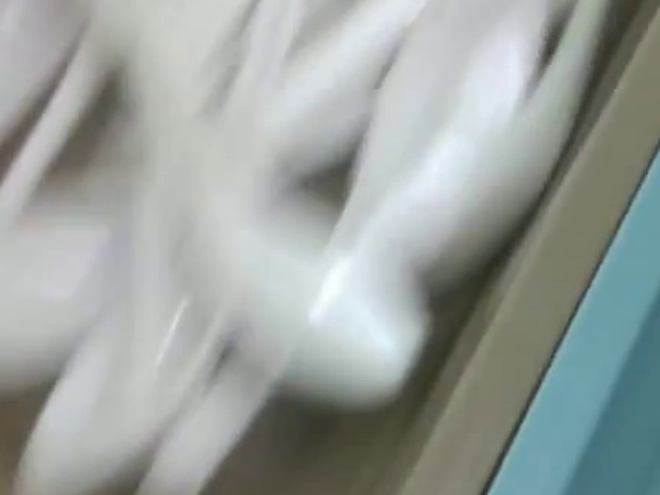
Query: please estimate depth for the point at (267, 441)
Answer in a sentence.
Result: The point at (267, 441) appears at a camera distance of 369 millimetres.
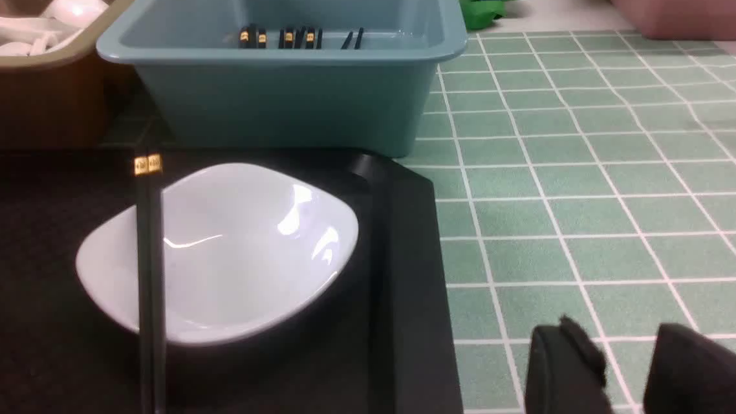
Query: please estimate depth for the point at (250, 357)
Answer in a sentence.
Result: The point at (250, 357) appears at a camera distance of 278 millimetres.
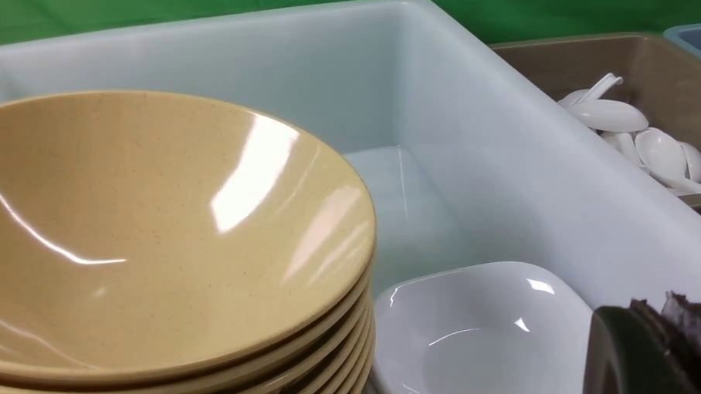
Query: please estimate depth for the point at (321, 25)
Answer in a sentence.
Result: The point at (321, 25) appears at a camera distance of 625 millimetres.
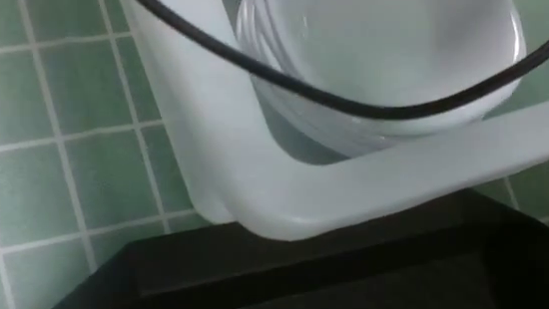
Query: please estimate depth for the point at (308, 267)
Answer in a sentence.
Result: The point at (308, 267) appears at a camera distance of 430 millimetres.
